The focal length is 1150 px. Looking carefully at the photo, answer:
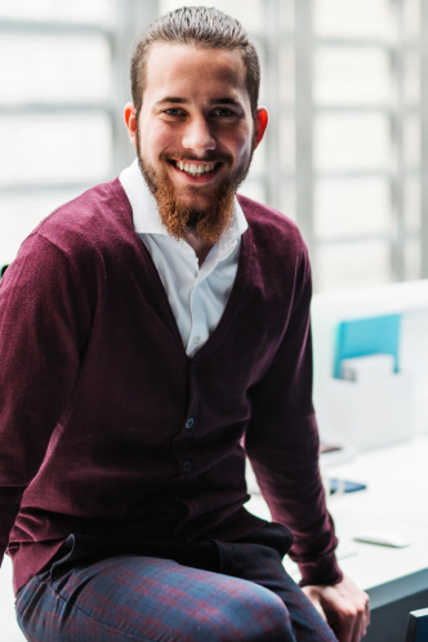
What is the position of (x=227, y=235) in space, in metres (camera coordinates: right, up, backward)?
(0.02, 0.13, -1.80)

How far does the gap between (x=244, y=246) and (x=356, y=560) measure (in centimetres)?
70

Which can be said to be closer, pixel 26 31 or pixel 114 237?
pixel 114 237

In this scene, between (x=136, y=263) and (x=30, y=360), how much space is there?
0.74ft

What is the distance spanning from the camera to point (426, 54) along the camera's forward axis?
214 inches

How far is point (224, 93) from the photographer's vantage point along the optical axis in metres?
1.66

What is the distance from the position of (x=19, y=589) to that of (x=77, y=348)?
38 cm

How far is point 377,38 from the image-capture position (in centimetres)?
533

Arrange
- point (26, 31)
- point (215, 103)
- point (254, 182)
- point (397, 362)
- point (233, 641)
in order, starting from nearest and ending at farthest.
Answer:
point (233, 641), point (215, 103), point (397, 362), point (26, 31), point (254, 182)

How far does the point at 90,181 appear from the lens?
422cm

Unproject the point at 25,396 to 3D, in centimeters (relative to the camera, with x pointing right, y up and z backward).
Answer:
(-25, -10, -155)

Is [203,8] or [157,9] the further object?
[157,9]

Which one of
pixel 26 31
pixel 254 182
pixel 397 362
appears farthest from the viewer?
pixel 254 182

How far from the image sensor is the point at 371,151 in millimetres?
5414

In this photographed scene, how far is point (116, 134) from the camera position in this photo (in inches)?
165

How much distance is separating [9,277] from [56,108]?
8.31 ft

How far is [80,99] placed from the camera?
4130mm

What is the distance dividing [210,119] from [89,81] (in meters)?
2.60

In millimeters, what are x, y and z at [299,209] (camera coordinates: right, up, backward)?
(360, 469, -4837)

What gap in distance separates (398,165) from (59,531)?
13.4 ft

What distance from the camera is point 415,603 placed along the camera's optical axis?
278cm

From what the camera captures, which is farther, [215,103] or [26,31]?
[26,31]

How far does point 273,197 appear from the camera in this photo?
4.85 meters
